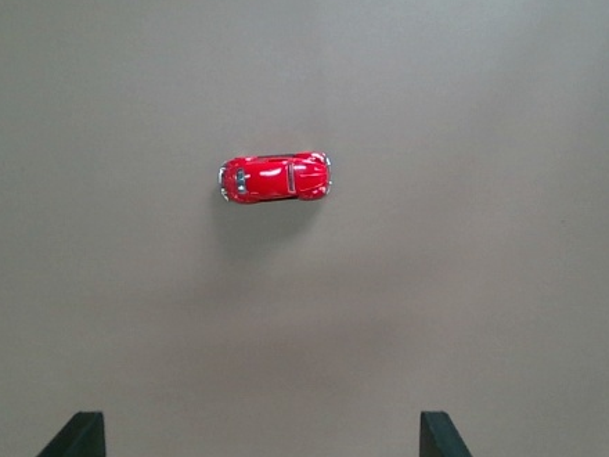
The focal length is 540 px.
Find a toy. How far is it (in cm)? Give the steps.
Location: (260, 179)
Edge pixels: (219, 181), (329, 175)
Size in the image = √((329 − 219)² + (181 − 175)²) = 110 px
Real size ≈ 11.0 cm
Distance = focal length × real size / size in the image = 540 × 11.0 / 110 = 54.0 cm
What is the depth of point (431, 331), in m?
0.58
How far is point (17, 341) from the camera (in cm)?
57.5
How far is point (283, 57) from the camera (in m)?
0.54
